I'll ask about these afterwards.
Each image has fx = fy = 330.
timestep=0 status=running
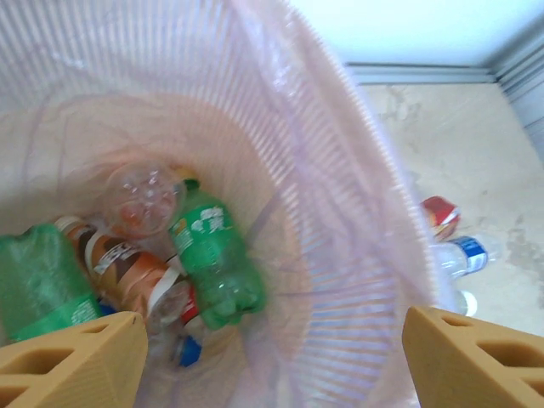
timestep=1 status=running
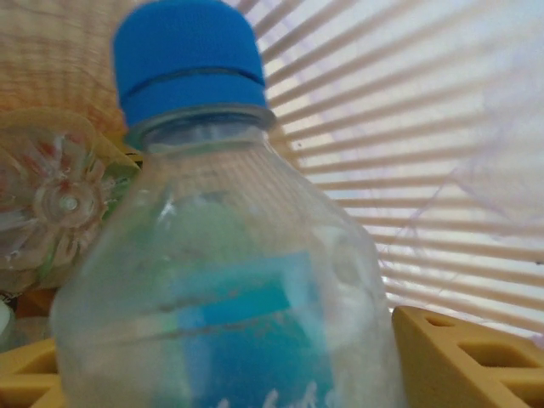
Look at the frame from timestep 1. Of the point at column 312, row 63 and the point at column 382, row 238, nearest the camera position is the point at column 312, row 63.
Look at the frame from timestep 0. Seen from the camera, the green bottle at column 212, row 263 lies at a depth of twenty-nine centimetres.
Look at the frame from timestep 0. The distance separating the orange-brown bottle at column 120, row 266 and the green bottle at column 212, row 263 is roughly eight centimetres.
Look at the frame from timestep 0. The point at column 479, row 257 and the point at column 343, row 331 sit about forty-one centimetres from each other.
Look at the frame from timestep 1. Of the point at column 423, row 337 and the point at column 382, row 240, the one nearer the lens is the point at column 423, row 337.
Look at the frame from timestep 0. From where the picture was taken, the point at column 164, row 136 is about thirty centimetres away.
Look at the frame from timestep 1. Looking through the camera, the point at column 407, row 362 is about eight centimetres away.
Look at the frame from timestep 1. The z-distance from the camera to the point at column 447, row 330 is seven centimetres.
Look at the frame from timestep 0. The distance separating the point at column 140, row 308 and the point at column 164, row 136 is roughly fifteen centimetres.
